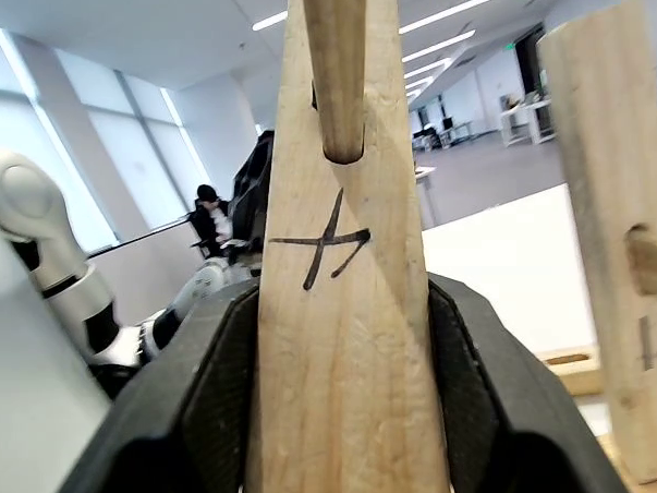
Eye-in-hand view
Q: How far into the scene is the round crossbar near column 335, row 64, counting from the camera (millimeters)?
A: 69 mm
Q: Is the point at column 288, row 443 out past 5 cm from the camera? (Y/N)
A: Y
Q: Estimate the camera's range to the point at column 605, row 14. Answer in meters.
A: 0.121 m
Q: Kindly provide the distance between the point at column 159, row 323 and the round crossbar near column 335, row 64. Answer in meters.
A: 0.311 m
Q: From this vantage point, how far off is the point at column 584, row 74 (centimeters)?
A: 12.8 cm
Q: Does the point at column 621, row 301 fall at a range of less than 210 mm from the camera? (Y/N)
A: Y
